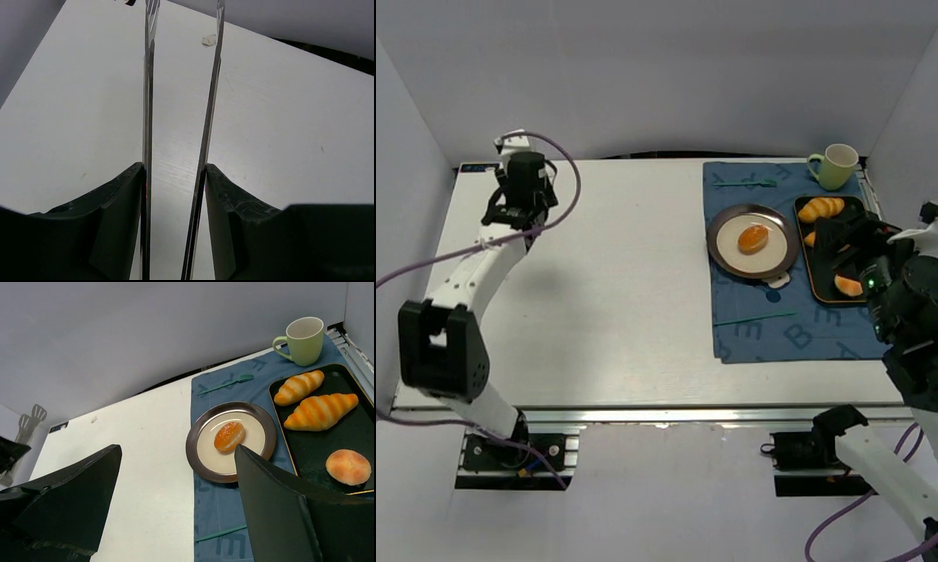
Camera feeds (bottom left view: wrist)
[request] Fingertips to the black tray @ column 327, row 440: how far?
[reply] around 0.444 m
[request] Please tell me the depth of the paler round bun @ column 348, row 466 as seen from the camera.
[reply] around 0.399 m
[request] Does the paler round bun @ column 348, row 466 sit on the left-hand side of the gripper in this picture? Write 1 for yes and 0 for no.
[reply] 0
